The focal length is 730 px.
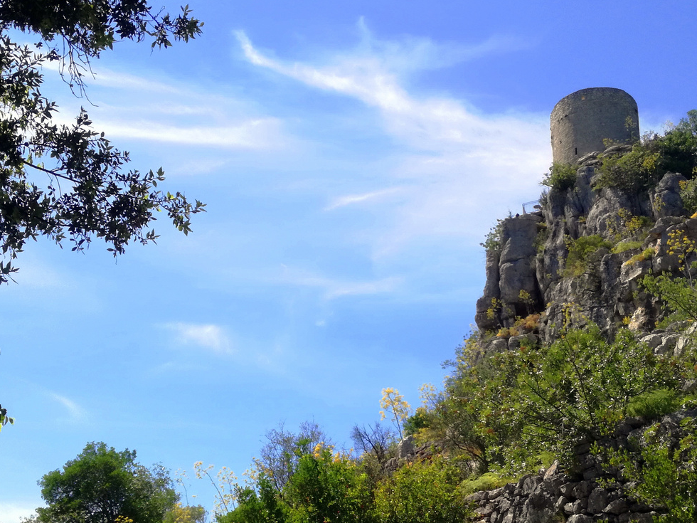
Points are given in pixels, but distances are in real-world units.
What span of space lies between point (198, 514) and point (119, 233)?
27.4 metres

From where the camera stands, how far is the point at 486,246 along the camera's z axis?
36.3 m

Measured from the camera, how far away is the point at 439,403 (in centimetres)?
2277

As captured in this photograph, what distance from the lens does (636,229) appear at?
28.1 m

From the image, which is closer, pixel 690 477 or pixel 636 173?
pixel 690 477

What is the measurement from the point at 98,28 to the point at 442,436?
52.6ft

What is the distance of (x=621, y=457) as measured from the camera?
32.3ft

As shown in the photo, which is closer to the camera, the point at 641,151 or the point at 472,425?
the point at 472,425

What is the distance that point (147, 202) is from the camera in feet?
28.8

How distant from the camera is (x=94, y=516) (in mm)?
25890

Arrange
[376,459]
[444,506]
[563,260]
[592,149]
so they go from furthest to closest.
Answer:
[592,149]
[563,260]
[376,459]
[444,506]

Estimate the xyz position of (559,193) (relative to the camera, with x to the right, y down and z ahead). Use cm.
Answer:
(995, -320, 3420)

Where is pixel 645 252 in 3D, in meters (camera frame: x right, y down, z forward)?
(9.89, -0.31, 23.89)

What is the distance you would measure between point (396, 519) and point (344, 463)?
1779 mm

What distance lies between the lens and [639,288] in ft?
75.0

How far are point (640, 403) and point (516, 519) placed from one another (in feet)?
10.5

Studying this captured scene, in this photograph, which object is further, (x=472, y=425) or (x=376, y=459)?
(x=376, y=459)

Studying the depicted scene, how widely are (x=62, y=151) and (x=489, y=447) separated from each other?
999cm

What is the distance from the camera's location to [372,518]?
12936 mm

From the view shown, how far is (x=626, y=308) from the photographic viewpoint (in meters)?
23.7

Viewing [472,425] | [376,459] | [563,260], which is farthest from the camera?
[563,260]

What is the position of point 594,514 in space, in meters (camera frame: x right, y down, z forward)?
(3.69, 3.80, 10.59)

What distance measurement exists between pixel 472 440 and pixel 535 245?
1640 cm
